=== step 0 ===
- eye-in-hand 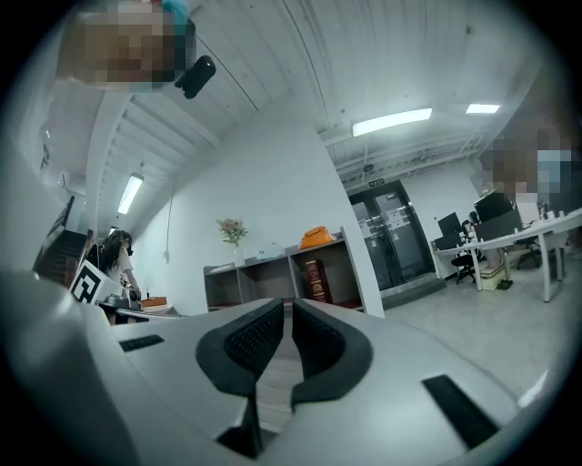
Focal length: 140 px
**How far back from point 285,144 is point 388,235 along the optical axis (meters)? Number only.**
2.0

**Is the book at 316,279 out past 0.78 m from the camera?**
nope

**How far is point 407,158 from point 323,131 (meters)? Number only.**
2.5

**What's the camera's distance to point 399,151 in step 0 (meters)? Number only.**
2.1

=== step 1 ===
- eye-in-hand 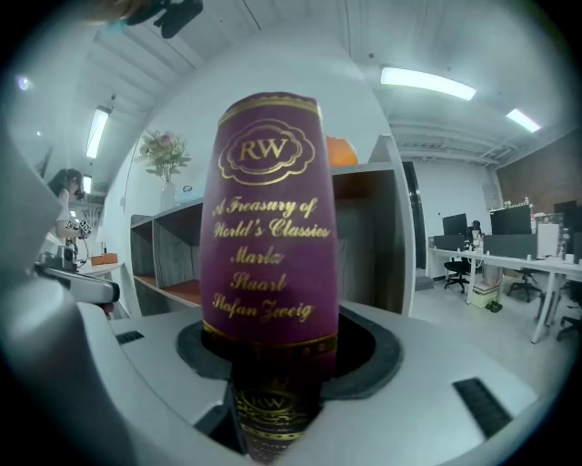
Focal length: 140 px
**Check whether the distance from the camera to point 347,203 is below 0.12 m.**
nope

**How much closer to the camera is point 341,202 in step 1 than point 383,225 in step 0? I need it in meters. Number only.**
2.8

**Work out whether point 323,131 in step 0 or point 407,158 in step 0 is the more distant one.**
point 407,158 in step 0

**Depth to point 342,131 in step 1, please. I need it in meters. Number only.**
0.3

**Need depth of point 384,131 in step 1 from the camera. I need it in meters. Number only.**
0.3

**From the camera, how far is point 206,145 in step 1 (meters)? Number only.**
0.4

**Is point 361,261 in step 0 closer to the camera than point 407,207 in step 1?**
nope

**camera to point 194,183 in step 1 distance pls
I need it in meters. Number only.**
0.4

